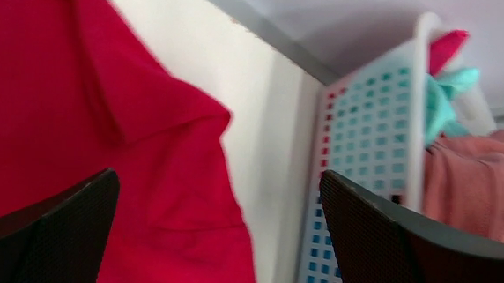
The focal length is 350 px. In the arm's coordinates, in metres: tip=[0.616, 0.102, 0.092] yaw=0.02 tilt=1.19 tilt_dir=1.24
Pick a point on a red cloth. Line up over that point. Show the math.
Red cloth: pixel (55, 96)
Spot straight below the gripper: (141, 183)
Gap right in the picture ≈ -0.052 m
Gap up in the picture ≈ 0.040 m
Picture right, in the arm's axes = (cos(yaw), sin(yaw)) = (cos(0.02), sin(0.02)) = (1.000, 0.020)
Picture up, in the arm's axes = (-sin(yaw), cos(yaw)) = (-0.020, 1.000)
Move = gap right · picture right + gap up · picture up = -0.052 · (1.000, 0.020) + 0.040 · (-0.020, 1.000) = (-0.053, 0.039) m
Target = tip + move = (0.616, 0.102) + (-0.053, 0.039) = (0.563, 0.141) m
Distance to move = √((-0.053)² + 0.039²) = 0.066 m
Lined up already (within 0.02 m)? 0.066 ≥ 0.02, so no
